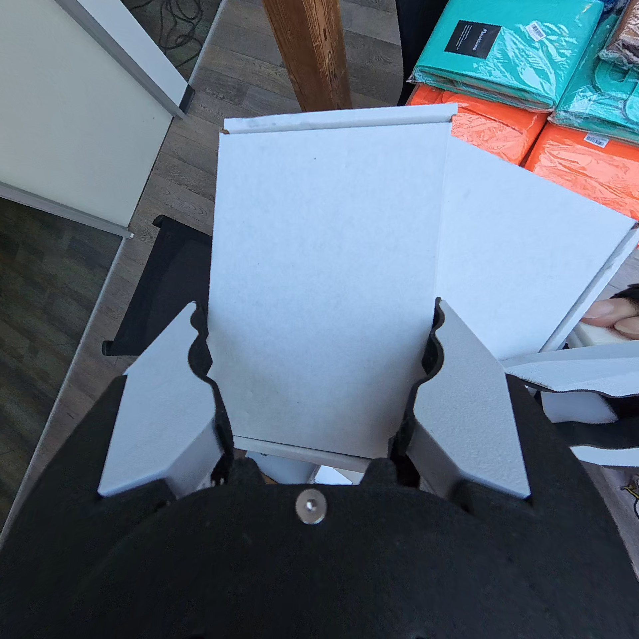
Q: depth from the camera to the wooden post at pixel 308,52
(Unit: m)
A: 0.922 m
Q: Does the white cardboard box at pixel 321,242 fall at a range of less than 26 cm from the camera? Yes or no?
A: Yes
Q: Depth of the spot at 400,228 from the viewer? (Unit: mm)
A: 114 mm
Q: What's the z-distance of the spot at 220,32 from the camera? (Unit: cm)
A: 189.8 cm
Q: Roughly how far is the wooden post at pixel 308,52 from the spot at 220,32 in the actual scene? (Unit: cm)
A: 162.3 cm
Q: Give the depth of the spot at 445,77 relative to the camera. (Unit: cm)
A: 70.3 cm
